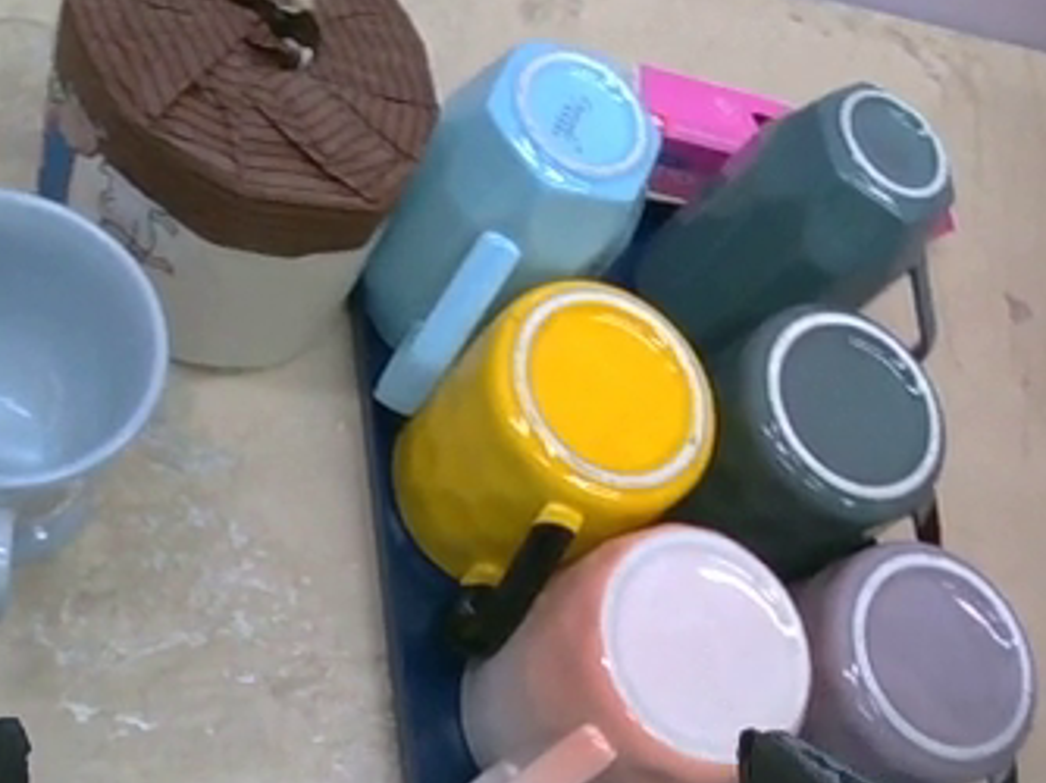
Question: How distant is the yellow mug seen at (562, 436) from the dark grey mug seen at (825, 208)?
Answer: approximately 14 cm

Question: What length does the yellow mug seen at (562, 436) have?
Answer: approximately 11 cm

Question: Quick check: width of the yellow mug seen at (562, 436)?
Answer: approximately 7 cm

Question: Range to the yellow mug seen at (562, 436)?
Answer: approximately 37 cm

